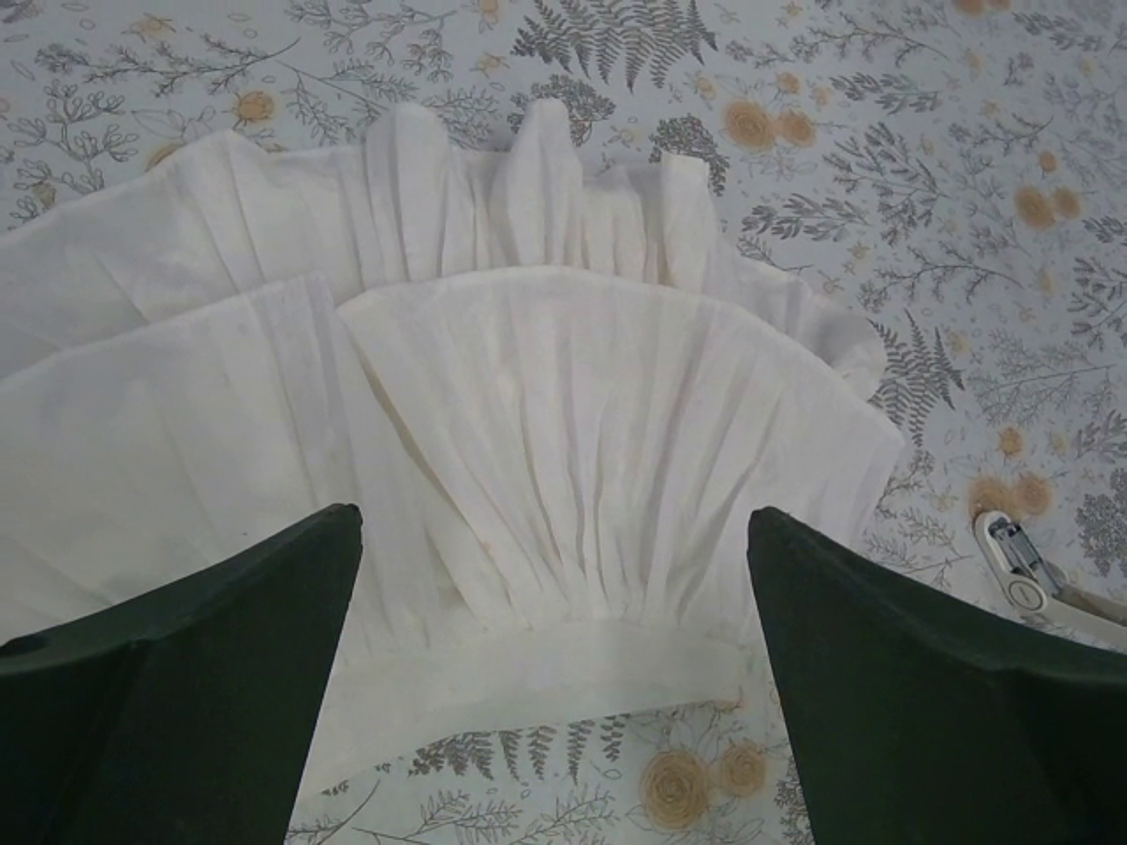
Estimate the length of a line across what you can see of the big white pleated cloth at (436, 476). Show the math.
Real size ≈ 31.2 cm
Endpoints: (367, 146), (490, 728)
Size in pixels = √((490 - 367)² + (728 - 146)²) = 595 px
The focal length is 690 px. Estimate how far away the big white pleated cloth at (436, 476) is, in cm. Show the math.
Distance = focal length · real size / size in pixels = 690 · 31.2 / 595 = 36.2 cm
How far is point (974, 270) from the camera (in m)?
0.512
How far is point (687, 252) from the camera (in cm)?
39.2
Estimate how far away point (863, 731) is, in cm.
9.3
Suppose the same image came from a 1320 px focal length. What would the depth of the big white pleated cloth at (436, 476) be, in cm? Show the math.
Distance = focal length · real size / size in pixels = 1320 · 31.2 / 595 = 69.2 cm
